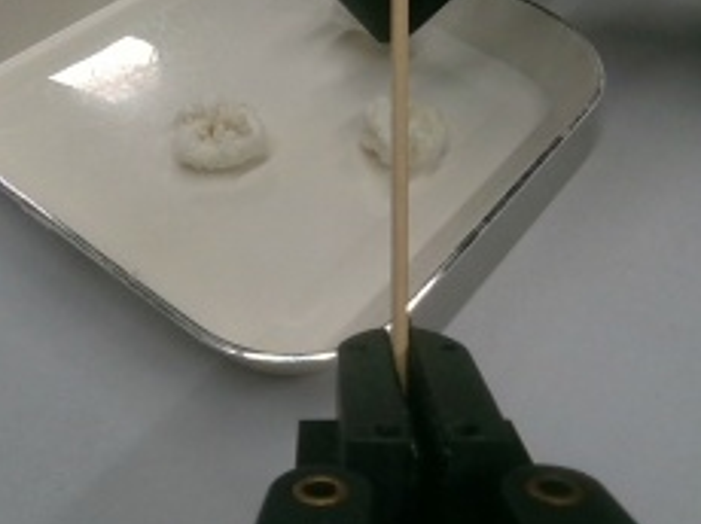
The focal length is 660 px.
**Question:** One statement says the white puff at pixel (220,141) is right of the image centre; another says it is left. Which should be rejected, the first or the second?
**Answer:** the first

**Question:** To tow the white puff at pixel (220,141) closer to the centre of the photo, which side of it should the rope be tied to, right or left?
**Answer:** right

